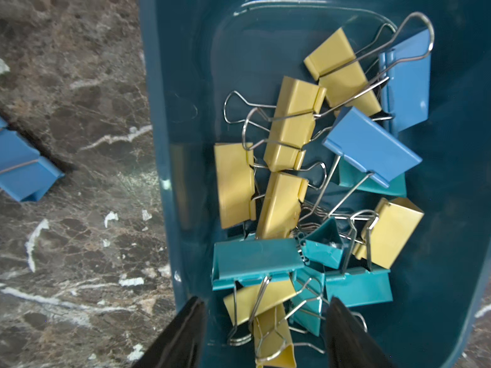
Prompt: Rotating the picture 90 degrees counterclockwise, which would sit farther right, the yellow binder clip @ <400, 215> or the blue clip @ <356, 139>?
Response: The yellow binder clip

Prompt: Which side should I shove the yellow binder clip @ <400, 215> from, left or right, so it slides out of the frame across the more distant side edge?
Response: Right

